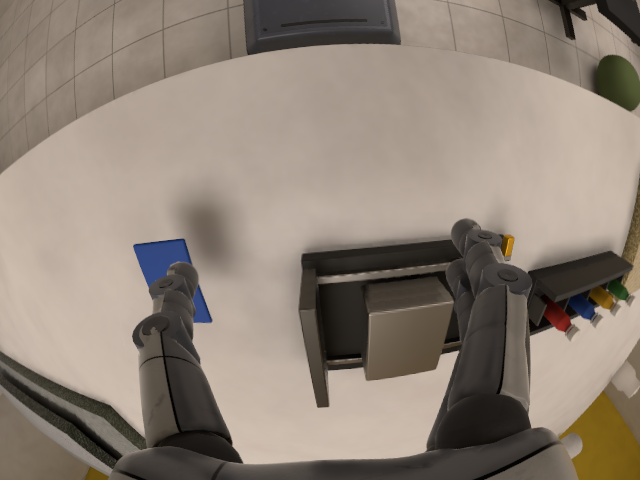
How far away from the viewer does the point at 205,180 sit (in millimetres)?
248

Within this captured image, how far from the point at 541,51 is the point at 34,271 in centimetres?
197.7

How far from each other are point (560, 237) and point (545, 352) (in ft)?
1.006

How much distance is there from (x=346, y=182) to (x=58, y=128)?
1.652 m

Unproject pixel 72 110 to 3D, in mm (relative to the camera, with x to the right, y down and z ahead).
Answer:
(-1273, -666, 800)

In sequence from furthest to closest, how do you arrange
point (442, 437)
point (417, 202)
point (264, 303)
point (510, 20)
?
point (510, 20)
point (264, 303)
point (417, 202)
point (442, 437)

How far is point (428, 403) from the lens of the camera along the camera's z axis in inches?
16.52

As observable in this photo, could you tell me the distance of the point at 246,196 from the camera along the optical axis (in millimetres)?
257

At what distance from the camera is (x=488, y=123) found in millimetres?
224

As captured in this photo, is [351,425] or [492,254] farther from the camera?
[351,425]

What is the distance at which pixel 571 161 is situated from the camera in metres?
0.234

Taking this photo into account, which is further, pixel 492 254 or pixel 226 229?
pixel 226 229

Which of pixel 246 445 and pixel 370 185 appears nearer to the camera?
pixel 370 185

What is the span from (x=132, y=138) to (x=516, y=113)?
17.09 inches

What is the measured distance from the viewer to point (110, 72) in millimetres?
758

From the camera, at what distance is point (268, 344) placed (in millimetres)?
338

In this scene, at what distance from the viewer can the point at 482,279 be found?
7.0cm

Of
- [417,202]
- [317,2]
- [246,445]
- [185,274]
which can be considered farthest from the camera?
[317,2]

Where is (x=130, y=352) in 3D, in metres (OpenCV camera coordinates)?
(-0.345, 0.205, 0.361)

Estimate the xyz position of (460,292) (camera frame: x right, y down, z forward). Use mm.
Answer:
(64, 24, 106)

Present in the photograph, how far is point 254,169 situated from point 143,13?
1.249 metres

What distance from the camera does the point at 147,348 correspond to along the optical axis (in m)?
0.064

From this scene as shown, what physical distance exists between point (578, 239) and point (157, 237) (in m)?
0.617
